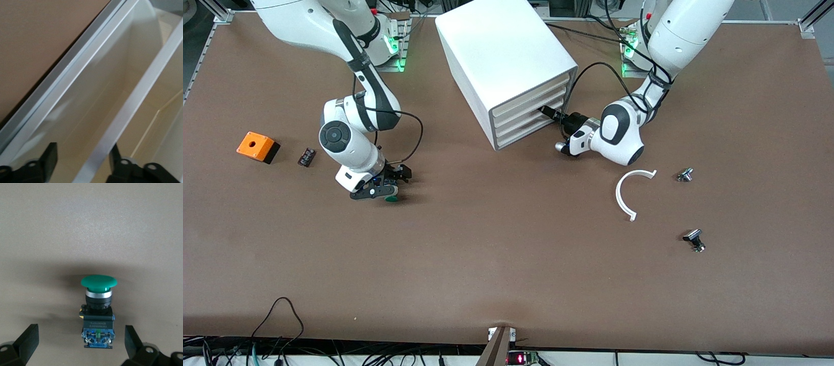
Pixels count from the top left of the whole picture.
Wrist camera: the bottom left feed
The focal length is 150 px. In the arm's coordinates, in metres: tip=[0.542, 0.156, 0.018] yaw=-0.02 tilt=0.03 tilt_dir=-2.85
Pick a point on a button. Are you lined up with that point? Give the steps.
Button: pixel (99, 308)
Going straight down, the gripper lands at: (83, 328)
Offset right in the image ≈ 0.017 m
Offset up in the image ≈ 0.025 m
Image right, in the arm's axes = (cos(yaw), sin(yaw)) = (cos(-0.02), sin(-0.02)) = (1.000, -0.020)
Image up, in the arm's axes = (-sin(yaw), cos(yaw)) = (0.020, 1.000)
Move = offset right · image right + offset up · image up = 0.017 · (1.000, -0.020) + 0.025 · (0.020, 1.000) = (0.018, 0.025) m
New position = tip + move = (0.542, 0.156) + (0.018, 0.025) = (0.560, 0.181) m
Distance to move = √(0.018² + 0.025²) = 0.031 m
Lined up (within 0.02 m)? 0.031 ≥ 0.02, so no
